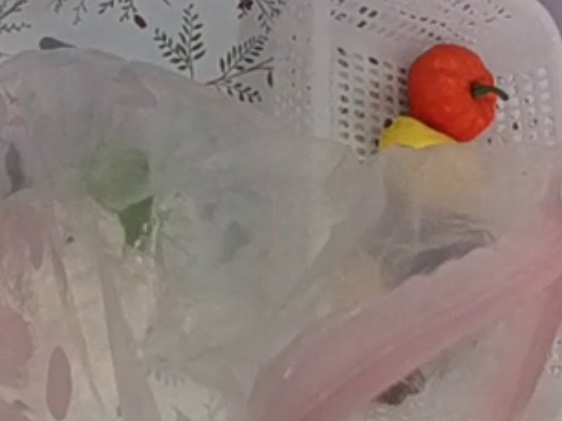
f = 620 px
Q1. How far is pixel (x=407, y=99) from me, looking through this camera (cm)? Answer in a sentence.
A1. Measured from the camera, pixel (x=407, y=99) is 50.1 cm away.

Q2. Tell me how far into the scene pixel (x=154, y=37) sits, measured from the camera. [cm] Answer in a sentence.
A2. The depth of pixel (x=154, y=37) is 38.2 cm.

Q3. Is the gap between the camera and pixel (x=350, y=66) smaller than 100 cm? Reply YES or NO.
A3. YES.

